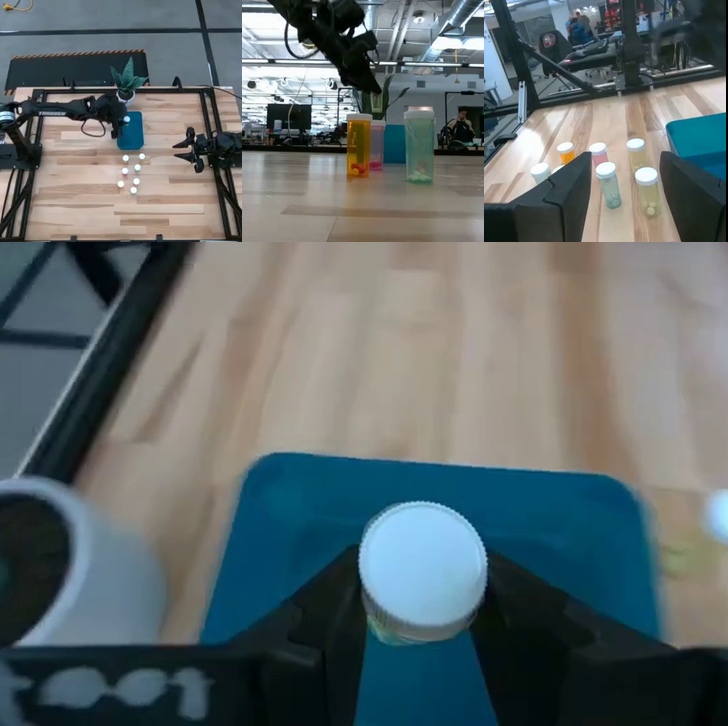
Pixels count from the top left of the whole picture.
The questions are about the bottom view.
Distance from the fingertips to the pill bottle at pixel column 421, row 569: 2 cm.
